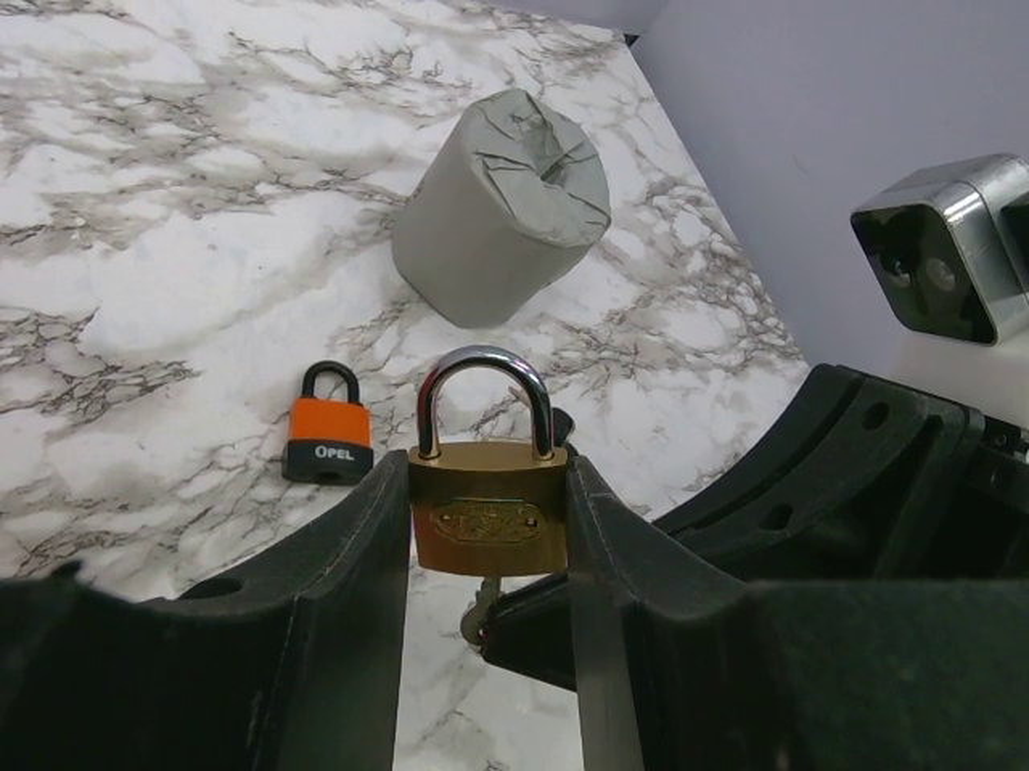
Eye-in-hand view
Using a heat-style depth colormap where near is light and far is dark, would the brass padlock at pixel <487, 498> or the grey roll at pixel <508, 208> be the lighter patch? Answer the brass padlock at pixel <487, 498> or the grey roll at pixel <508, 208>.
the brass padlock

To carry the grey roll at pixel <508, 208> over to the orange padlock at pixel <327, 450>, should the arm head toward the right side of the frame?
no

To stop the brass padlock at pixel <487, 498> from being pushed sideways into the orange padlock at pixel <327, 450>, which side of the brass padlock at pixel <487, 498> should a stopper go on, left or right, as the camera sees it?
left

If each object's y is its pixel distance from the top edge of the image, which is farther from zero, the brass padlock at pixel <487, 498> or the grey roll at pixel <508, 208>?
the brass padlock

